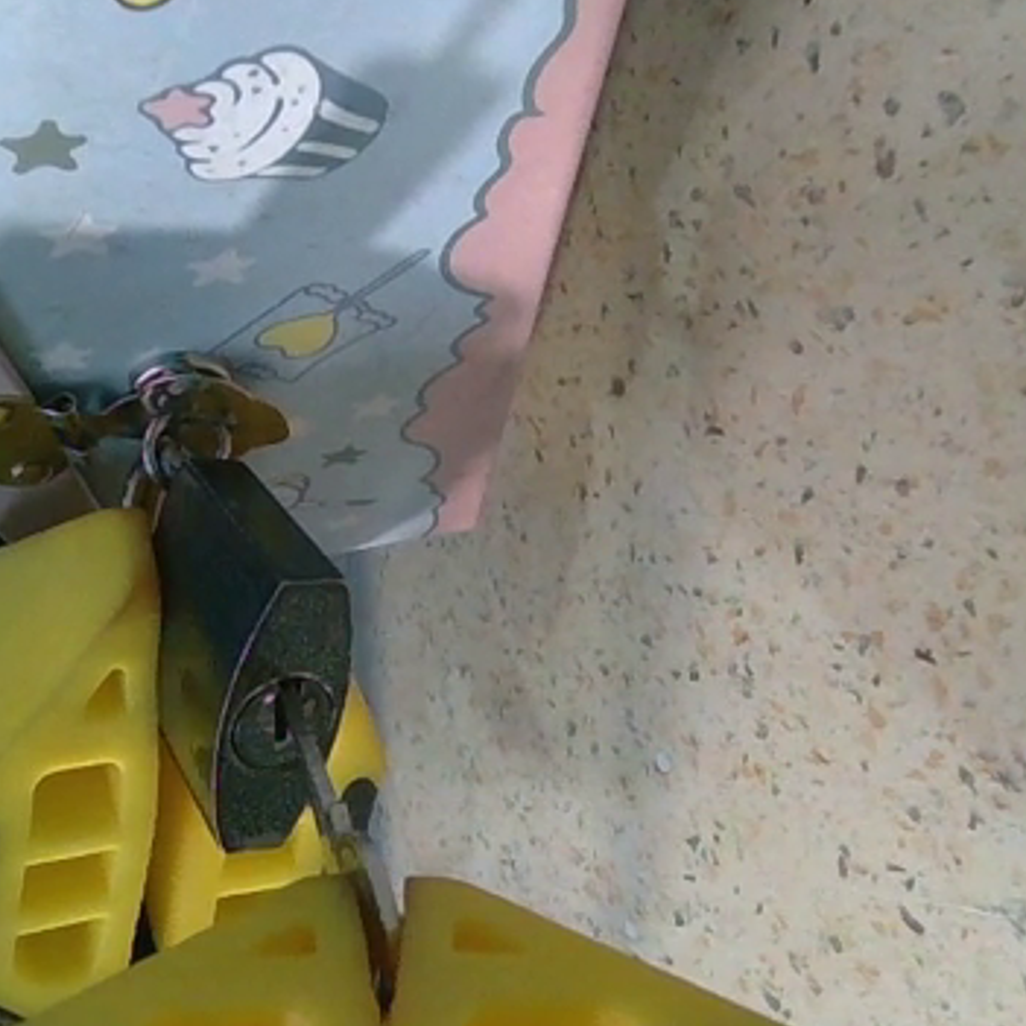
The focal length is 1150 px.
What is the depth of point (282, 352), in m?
0.13
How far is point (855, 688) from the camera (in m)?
0.14
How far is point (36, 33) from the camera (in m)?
0.08
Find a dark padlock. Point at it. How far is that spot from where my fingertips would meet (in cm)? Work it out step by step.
Where the fingertips would meet: at (389, 945), depth: about 9.3 cm
Dark padlock: at (255, 597), depth: about 10.6 cm
Ahead = object depth - fingertip depth = 10.6 - 9.3 = 1.3 cm
Right of the fingertips: about -1.2 cm
Down from the fingertips: about -2.7 cm
Straight-line distance = sqrt(ahead^2 + right^2 + down^2) = sqrt(1.3^2 + (-1.2)^2 + (-2.7)^2) = 3.2 cm
